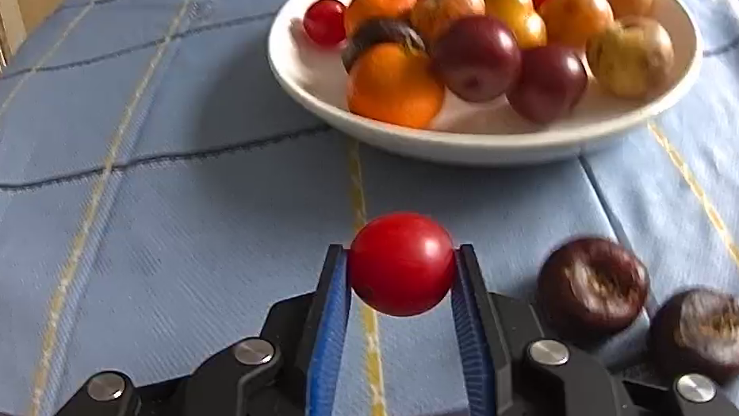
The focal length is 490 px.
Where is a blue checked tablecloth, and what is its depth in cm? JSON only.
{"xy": [129, 156], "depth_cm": 26.9}
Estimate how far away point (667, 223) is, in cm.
18.8
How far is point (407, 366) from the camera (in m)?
0.161
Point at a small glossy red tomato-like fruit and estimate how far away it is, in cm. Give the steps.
Pixel: (400, 264)
Endpoints: (346, 265), (455, 265)
Apparent size = 455 - 346 = 109 px
Physical size ≈ 2.6 cm
Depth = focal length * physical size / apparent size = 490 * 2.6 / 109 = 11.7 cm
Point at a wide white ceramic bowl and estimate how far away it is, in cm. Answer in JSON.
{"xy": [486, 144], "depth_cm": 18.4}
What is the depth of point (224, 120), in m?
0.283
